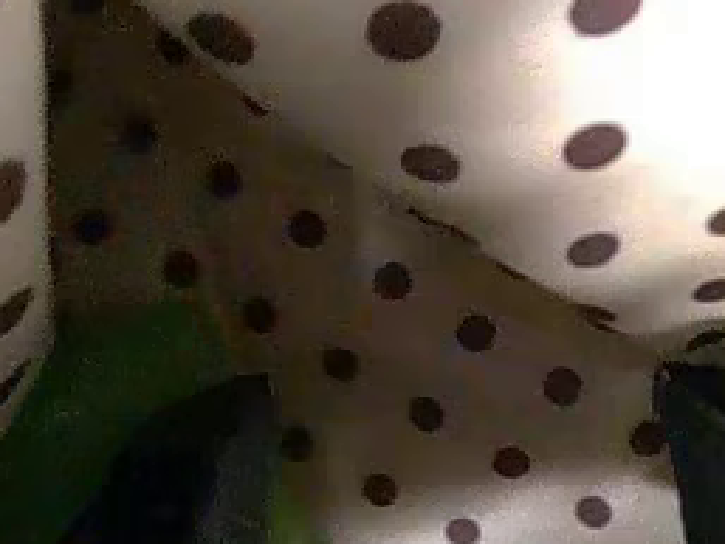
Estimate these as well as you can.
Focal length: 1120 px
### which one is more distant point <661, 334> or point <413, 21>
point <661, 334>

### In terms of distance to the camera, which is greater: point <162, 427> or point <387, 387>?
Point <387, 387> is further away.

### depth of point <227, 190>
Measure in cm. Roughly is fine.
It's roughly 10 centimeters from the lens.

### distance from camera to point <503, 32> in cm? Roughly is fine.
It's 6 centimeters away.

